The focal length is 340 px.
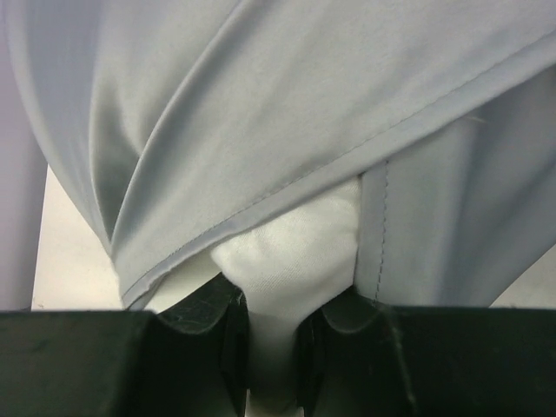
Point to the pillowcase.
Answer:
(261,103)

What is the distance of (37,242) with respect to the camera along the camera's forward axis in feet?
2.161

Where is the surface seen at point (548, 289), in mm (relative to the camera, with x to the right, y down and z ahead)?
(249, 75, 309)

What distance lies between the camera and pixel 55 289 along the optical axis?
2.000ft

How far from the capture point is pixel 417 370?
30mm

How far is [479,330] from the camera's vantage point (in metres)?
0.033

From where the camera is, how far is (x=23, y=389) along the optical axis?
2.9 centimetres

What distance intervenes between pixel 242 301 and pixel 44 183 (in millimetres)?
716

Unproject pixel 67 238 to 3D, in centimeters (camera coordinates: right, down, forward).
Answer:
(-36.6, 5.5, 59.4)

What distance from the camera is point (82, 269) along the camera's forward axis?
1.894 feet

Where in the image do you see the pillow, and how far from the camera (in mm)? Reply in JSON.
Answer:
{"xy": [291, 253], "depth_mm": 79}

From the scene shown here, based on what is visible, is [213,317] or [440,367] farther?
[213,317]

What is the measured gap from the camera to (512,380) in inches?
1.15

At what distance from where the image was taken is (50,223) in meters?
0.614

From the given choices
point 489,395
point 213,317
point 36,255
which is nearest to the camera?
point 489,395

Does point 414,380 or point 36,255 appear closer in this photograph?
point 414,380

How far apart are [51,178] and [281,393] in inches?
26.53
